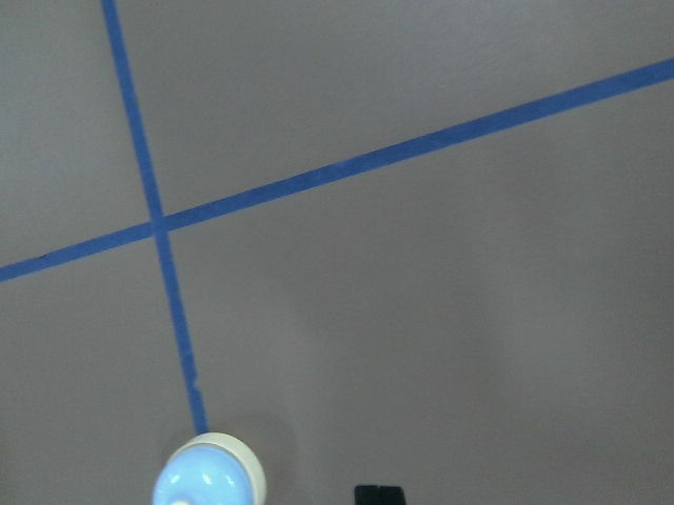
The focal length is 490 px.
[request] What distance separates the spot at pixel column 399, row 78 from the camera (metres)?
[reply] 0.273 metres
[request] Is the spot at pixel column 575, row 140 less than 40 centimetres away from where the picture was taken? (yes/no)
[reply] yes
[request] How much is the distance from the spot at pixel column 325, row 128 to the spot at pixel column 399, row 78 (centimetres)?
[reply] 5.0 centimetres
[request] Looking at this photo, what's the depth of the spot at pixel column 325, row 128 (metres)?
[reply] 0.283 metres
